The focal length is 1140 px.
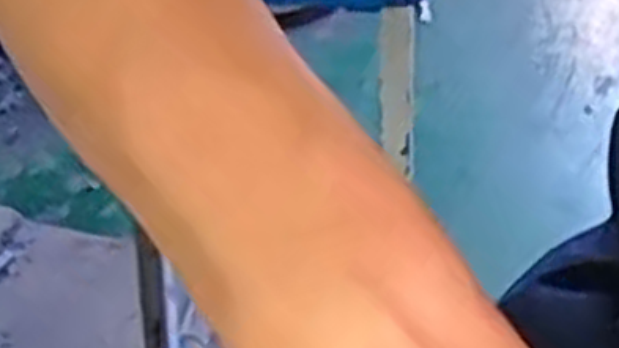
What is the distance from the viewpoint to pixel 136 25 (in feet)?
0.957

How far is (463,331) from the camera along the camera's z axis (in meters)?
0.256

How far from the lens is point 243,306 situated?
26.3 centimetres

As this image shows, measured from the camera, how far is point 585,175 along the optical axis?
58.39 inches

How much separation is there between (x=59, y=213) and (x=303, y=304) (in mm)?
1366

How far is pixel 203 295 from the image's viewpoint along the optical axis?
0.270 meters

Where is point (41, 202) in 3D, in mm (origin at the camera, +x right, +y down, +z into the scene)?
(-363, 38, 1583)

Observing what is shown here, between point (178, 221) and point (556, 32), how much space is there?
152.7 cm

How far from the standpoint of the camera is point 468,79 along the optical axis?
5.383ft

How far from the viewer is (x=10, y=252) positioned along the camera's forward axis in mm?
1306

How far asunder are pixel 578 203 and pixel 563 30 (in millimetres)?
377

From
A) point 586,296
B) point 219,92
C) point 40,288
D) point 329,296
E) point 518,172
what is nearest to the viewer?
point 329,296

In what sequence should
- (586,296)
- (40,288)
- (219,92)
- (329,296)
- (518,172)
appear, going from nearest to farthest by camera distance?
(329,296)
(219,92)
(586,296)
(40,288)
(518,172)

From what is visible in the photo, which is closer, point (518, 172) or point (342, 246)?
point (342, 246)

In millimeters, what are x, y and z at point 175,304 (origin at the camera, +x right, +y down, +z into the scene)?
(-130, 127, 1130)

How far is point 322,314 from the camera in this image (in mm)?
253

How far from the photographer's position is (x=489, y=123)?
5.221 feet

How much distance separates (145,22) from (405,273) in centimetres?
9.5

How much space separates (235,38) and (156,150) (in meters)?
0.035

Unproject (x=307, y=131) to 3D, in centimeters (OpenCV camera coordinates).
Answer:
(0.0, -1.0, 27.5)

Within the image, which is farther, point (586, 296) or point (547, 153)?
point (547, 153)

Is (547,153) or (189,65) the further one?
(547,153)

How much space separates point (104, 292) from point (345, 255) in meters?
1.047
